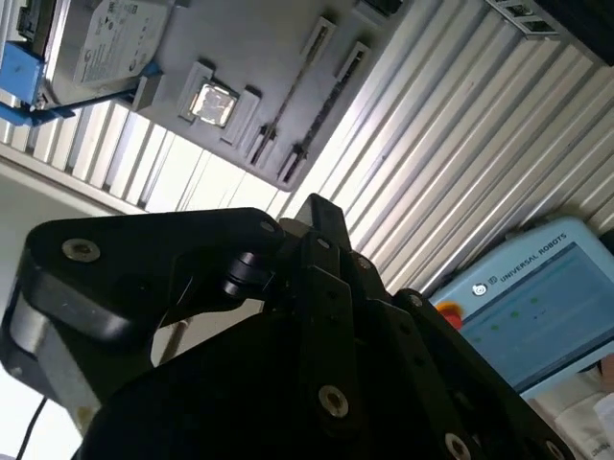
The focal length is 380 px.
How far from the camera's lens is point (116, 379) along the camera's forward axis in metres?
0.064

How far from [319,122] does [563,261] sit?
1.001 feet

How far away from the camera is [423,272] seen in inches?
17.94

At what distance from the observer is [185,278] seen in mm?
93

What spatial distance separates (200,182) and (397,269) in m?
0.249

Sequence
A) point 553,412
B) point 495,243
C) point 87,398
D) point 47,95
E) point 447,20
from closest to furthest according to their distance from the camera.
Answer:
1. point 87,398
2. point 47,95
3. point 447,20
4. point 495,243
5. point 553,412

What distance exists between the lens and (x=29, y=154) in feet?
1.275

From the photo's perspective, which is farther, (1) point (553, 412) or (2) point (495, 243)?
(1) point (553, 412)

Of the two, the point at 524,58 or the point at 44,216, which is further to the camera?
the point at 44,216

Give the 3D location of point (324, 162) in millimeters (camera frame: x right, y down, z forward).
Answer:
(19, -69, 391)

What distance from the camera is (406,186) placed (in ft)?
1.325

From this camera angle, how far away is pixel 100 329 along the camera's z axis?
0.218 ft

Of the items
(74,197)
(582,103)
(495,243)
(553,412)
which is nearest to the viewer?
(582,103)

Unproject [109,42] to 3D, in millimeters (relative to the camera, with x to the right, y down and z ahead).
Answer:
(-131, -125, 251)

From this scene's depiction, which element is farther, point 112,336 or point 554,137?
point 554,137

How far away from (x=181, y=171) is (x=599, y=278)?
47.5cm

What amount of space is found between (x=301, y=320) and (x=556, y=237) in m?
0.413

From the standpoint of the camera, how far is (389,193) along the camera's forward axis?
407 mm

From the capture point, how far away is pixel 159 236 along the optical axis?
8.8 centimetres

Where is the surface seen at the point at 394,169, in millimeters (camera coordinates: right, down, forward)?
(92, -63, 394)

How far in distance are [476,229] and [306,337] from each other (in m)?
0.404

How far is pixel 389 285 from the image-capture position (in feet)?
1.522

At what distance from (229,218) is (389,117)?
30.1 centimetres
